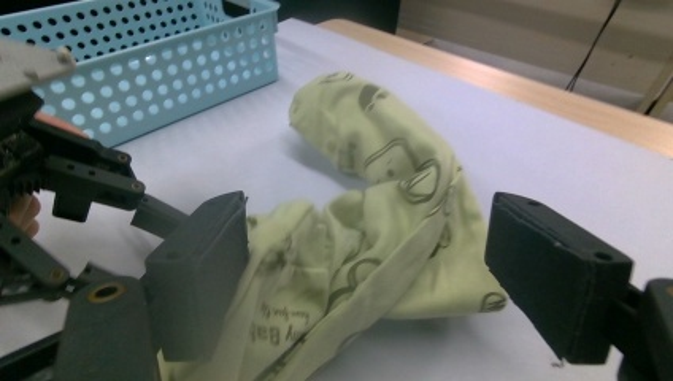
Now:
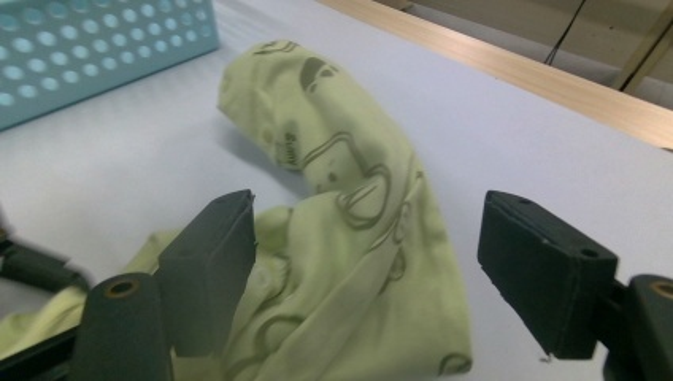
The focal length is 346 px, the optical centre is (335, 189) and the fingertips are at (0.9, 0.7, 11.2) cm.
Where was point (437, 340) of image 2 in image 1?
[479, 283]
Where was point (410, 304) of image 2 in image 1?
[456, 263]
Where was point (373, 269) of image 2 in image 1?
[431, 229]
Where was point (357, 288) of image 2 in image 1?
[420, 241]
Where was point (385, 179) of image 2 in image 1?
[436, 168]
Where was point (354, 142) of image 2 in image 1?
[409, 144]
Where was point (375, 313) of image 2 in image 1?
[429, 268]
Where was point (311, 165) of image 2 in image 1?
[371, 166]
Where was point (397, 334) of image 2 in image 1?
[447, 283]
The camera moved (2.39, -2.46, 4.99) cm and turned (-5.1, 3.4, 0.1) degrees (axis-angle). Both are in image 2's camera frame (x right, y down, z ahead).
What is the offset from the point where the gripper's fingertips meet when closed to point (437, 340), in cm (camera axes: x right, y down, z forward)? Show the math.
In image 1: (479, 283)
Lens distortion: small
With the camera's turn undone = (479, 283) rotated by (5.1, -3.4, -0.1) degrees = (453, 249)
Parallax in y = 249 - 340 = -91 px
Pixels from centre = 249 - 189 = 60 px
Depth = (focal length * move down - pixels from centre * move ahead) / parallax = (346 * (-2.46) - 60 * 4.99) / (-91) = (-851.16 - 299.4) / (-91) = -1150.56 / (-91) = 12.6 cm
Right of the camera = (x - centre x) * depth / focal length = (437 - 335) * 12.6 / 346 = 3.7 cm
Down from the camera = (y - centre y) * depth / focal length = (340 - 189) * 12.6 / 346 = 5.5 cm
Offset = (right, down, depth) - fingertips = (3.7, 5.5, 12.6) - (0.9, 0.7, 11.2) = (2.8, 4.8, 1.4) cm
If I closed now, would that point be between the fingertips? no
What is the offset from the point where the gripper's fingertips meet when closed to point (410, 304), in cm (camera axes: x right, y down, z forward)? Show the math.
In image 1: (456, 263)
Lens distortion: small
With the camera's turn undone = (456, 263) rotated by (5.1, -3.4, -0.1) degrees = (432, 230)
Parallax in y = 230 - 304 = -74 px
Pixels from centre = 230 - 189 = 41 px
Depth = (focal length * move down - pixels from centre * move ahead) / parallax = (346 * (-2.46) - 41 * 4.99) / (-74) = (-851.16 - 204.59) / (-74) = -1055.75 / (-74) = 14.3 cm
Right of the camera = (x - centre x) * depth / focal length = (410 - 335) * 14.3 / 346 = 3.1 cm
Down from the camera = (y - centre y) * depth / focal length = (304 - 189) * 14.3 / 346 = 4.8 cm
Offset = (right, down, depth) - fingertips = (3.1, 4.8, 14.3) - (0.9, 0.7, 11.2) = (2.2, 4.1, 3.1) cm
If I closed now, would that point be between the fingertips? no
